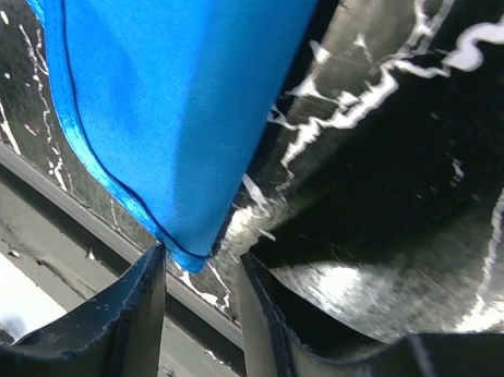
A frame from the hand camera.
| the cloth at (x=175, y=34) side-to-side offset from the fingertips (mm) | left: 5 |
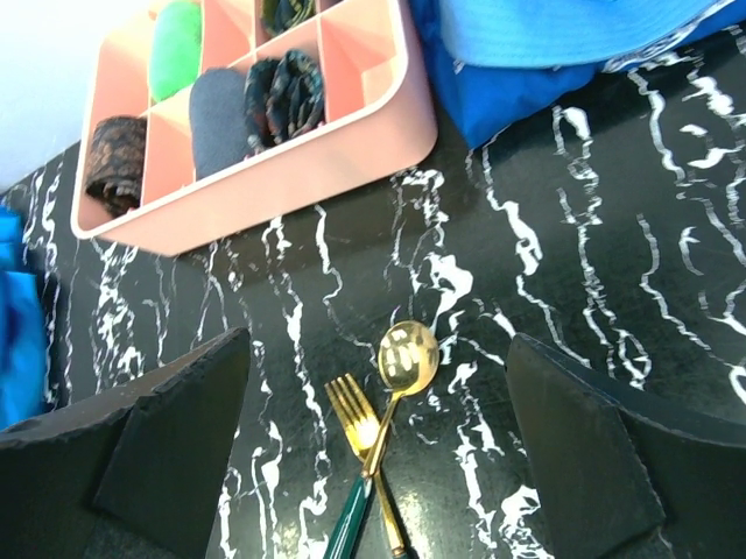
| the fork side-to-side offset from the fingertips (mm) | left: 12 |
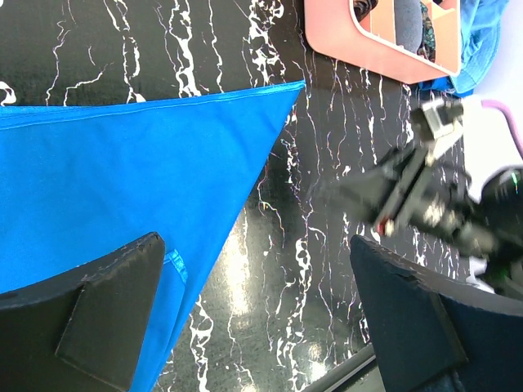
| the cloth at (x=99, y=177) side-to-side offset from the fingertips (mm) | left: 139 |
